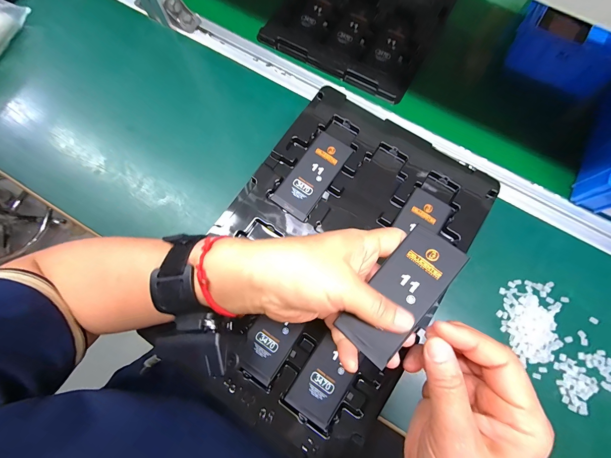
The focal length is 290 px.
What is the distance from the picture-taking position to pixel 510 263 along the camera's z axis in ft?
1.121

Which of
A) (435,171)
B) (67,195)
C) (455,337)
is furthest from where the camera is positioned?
(67,195)

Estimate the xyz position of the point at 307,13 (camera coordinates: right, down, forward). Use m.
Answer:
(0.003, -0.318, 0.424)

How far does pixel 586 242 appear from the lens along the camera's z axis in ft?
1.158

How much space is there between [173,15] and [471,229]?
19.14 inches

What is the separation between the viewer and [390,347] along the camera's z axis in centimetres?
19.4

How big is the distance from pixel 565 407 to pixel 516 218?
0.211 meters

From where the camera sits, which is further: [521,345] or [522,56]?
[522,56]

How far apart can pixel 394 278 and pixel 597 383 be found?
0.976ft

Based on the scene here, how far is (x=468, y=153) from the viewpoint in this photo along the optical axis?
15.08 inches

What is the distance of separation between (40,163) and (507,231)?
593mm

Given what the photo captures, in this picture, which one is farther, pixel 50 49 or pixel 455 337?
pixel 50 49

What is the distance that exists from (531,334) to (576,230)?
0.147m

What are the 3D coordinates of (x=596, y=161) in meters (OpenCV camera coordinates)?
(0.350, -0.081, 0.345)

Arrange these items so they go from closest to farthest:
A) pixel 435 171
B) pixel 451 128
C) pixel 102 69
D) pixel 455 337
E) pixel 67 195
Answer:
pixel 455 337, pixel 435 171, pixel 67 195, pixel 102 69, pixel 451 128

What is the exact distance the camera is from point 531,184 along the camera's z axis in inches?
14.67

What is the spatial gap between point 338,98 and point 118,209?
300 mm

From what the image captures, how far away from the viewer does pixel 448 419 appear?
0.162 metres

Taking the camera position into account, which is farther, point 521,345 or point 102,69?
point 102,69

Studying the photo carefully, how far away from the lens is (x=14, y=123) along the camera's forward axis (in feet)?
1.273

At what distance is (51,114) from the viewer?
1.258 ft

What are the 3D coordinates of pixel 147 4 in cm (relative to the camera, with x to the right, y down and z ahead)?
(-22.3, -31.7, 40.5)

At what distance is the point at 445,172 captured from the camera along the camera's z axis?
0.309 meters
